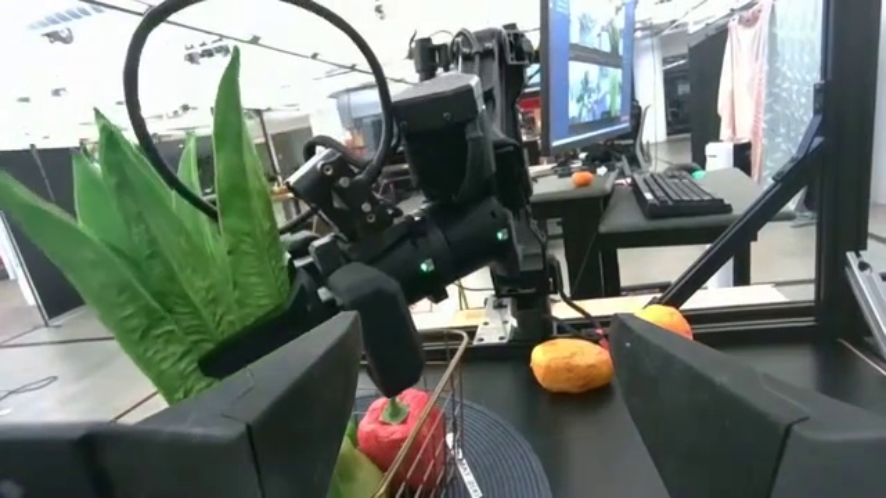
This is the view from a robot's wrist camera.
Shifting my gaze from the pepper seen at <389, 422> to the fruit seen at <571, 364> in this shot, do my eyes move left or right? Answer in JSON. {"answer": "right"}
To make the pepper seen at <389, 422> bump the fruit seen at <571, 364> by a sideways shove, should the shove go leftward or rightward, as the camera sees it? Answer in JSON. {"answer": "rightward"}
